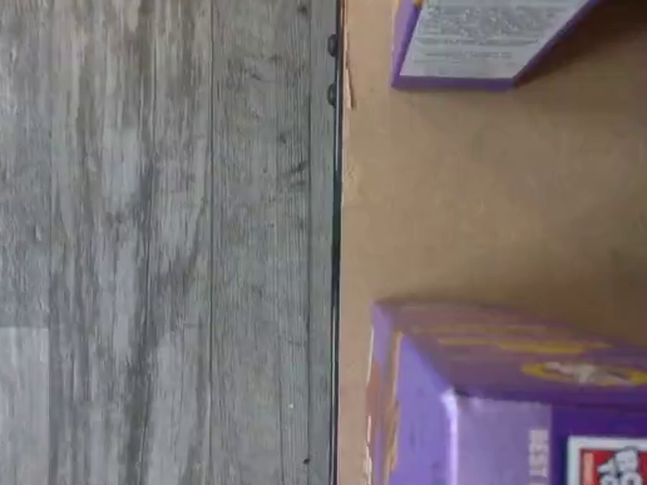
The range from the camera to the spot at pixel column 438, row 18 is 8.2in.
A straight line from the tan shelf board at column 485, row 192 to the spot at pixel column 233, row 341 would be 5.7in long.
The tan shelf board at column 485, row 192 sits 11.6in from the camera.
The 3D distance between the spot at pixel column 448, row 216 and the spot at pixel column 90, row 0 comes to 8.1in.
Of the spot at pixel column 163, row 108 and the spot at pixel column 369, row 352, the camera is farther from the spot at pixel column 163, row 108.
